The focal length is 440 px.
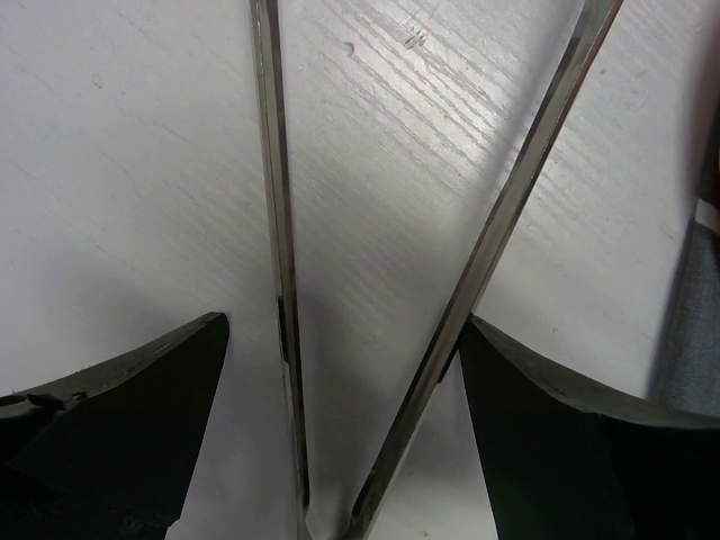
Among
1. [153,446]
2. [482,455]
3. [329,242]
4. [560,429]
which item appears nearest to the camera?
[560,429]

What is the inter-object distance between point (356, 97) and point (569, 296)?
0.10m

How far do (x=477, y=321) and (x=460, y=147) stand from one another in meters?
0.05

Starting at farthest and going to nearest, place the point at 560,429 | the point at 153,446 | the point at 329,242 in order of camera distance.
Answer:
the point at 329,242, the point at 153,446, the point at 560,429

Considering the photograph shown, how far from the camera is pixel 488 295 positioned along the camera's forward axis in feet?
0.48

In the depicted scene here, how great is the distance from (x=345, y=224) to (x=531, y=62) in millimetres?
75

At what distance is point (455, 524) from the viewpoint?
6.66 inches

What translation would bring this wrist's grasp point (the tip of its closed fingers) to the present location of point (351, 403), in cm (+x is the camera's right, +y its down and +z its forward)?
(0.3, 2.9, 0.9)

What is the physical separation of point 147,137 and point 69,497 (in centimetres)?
10.8

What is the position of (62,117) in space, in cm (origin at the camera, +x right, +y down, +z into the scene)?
(-9.5, -5.1, 13.9)

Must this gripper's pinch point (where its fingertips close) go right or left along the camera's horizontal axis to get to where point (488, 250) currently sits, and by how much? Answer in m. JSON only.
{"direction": "right", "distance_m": 0.048}

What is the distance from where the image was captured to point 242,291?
150 mm

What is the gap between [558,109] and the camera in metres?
0.13

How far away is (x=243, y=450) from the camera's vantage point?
0.540ft

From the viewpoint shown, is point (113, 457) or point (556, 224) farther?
point (556, 224)

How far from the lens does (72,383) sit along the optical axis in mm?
87

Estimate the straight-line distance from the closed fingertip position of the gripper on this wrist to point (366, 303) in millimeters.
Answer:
11

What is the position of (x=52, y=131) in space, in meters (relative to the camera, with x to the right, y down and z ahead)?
(-0.099, -0.047, 0.140)

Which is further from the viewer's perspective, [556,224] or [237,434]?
[237,434]

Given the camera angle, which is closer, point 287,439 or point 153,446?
point 153,446

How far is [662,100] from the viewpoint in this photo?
5.21 inches

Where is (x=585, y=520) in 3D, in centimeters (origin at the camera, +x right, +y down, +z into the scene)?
(3.7, 4.0, 7.1)

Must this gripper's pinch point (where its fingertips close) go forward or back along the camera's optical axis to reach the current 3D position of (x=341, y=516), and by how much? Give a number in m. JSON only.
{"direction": "forward", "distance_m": 0.021}

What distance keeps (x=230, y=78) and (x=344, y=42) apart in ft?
0.12

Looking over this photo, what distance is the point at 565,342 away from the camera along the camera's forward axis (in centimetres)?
15.1

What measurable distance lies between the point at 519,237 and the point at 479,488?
9.5 cm

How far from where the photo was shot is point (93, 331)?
155mm
